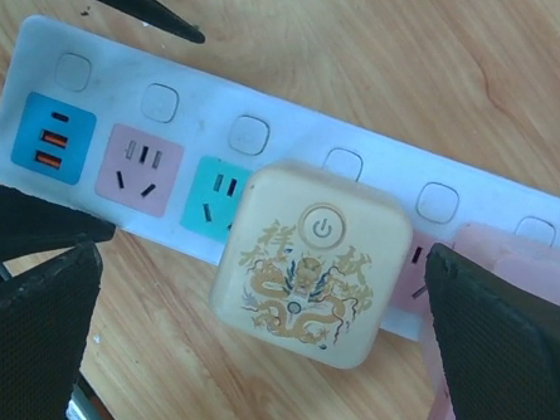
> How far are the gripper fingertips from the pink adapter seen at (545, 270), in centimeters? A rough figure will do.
around 9 cm
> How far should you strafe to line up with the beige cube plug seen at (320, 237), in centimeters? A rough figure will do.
2 cm to the right
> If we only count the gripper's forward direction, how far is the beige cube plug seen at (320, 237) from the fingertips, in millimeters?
around 16 mm
